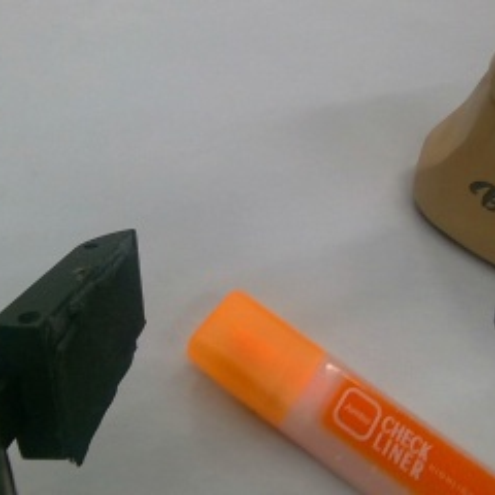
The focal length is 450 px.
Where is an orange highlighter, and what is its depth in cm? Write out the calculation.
Pixel: (275, 370)
Edges: (321, 460), (374, 388)
Span in pixels = sqrt((374 - 321)**2 + (460 - 388)**2) = 89 px
Physical span ~ 2.5 cm
Distance = focal length * physical span / span in pixels = 450 * 2.5 / 89 = 12.6 cm
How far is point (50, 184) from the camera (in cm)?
18.0
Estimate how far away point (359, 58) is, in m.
0.259
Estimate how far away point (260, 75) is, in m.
0.239
